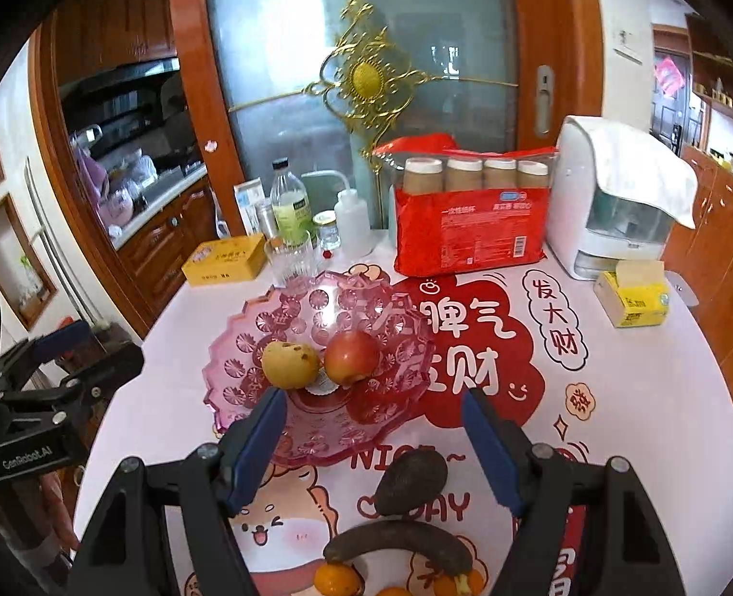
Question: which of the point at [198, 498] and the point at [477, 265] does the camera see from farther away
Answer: point at [477, 265]

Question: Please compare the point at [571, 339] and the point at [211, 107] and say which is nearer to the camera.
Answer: point at [571, 339]

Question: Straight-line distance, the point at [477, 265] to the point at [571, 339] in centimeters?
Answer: 20.3

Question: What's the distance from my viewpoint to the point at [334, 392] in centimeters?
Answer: 35.4

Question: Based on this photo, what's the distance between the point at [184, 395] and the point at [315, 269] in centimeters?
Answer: 31.7

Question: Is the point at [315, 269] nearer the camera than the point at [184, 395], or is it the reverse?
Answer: point at [184, 395]

